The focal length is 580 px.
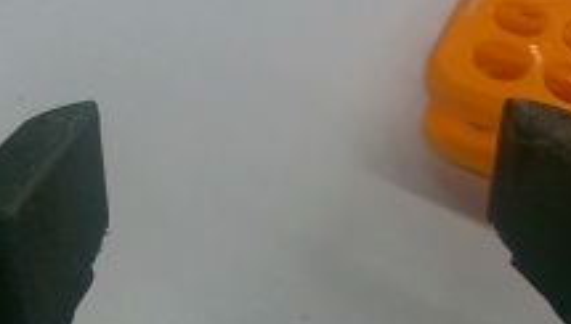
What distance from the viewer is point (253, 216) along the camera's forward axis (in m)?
0.210

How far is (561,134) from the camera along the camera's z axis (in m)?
0.086

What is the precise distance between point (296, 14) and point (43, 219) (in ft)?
0.706

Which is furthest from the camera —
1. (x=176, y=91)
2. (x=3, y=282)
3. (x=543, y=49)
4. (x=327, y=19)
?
(x=327, y=19)

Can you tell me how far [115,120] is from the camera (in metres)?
0.238

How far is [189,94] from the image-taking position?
246 mm

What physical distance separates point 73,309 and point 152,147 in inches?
5.87

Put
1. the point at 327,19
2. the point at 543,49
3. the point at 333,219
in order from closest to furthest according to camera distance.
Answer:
the point at 543,49, the point at 333,219, the point at 327,19

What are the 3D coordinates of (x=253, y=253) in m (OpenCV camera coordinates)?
(-0.011, 0.032, 0.201)

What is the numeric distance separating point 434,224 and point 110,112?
137mm

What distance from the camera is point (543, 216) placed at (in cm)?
8.8

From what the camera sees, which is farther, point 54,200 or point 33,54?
point 33,54

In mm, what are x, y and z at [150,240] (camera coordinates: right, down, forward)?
(-48, 28, 205)

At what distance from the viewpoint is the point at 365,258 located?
19.9cm

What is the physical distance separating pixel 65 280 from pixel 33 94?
0.191 meters

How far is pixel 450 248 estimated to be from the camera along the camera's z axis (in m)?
0.200

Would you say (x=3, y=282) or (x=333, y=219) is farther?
(x=333, y=219)

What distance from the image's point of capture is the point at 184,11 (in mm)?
276

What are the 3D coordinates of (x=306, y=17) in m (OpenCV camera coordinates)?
(0.010, -0.069, 0.272)

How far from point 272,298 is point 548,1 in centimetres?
13.9

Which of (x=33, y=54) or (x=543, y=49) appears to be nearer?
(x=543, y=49)

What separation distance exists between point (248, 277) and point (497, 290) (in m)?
0.081

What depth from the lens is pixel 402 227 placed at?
0.675 ft
